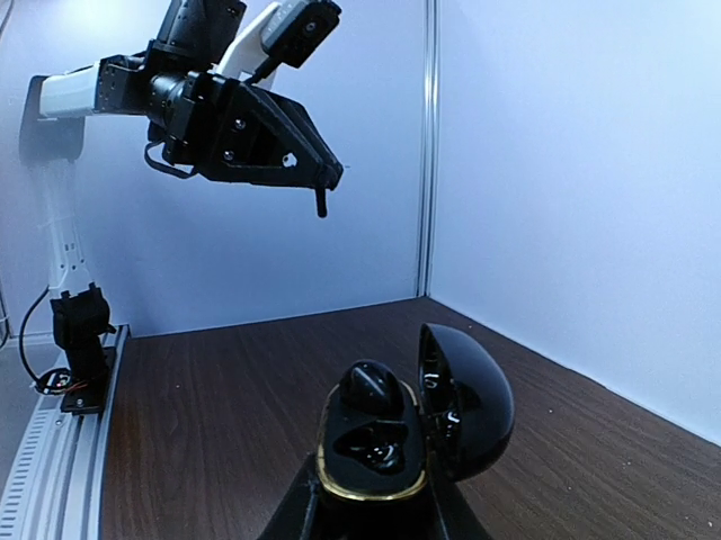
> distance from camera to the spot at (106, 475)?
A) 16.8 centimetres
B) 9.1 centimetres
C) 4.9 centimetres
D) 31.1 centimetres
D
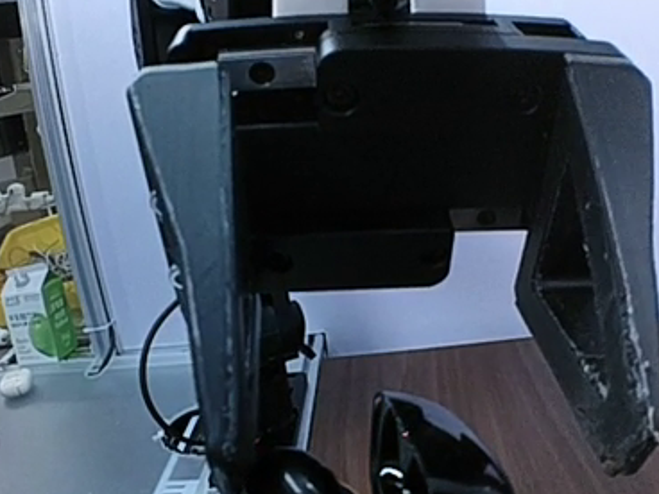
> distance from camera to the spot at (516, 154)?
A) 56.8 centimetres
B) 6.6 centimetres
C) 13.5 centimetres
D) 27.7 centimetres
C
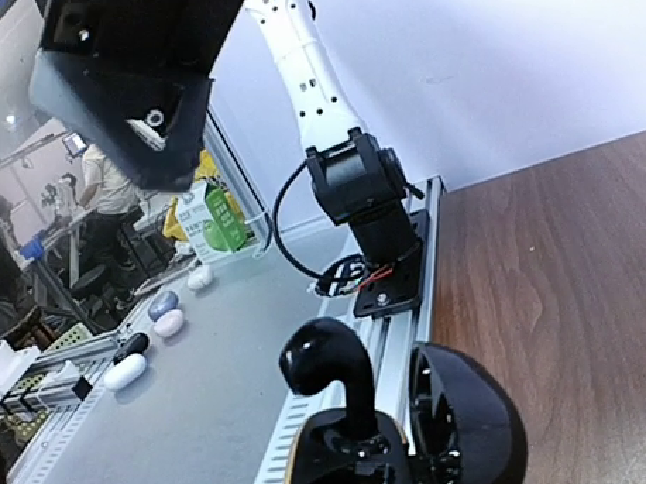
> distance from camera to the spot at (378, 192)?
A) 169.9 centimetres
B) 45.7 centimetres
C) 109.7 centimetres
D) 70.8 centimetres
B
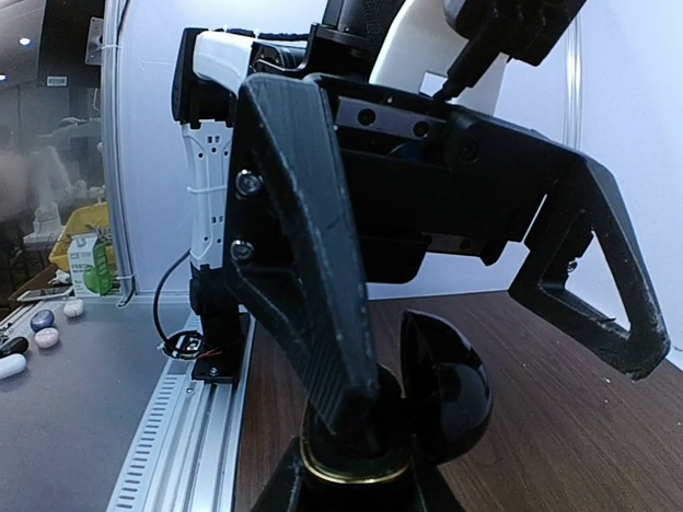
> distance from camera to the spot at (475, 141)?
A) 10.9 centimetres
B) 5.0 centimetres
A
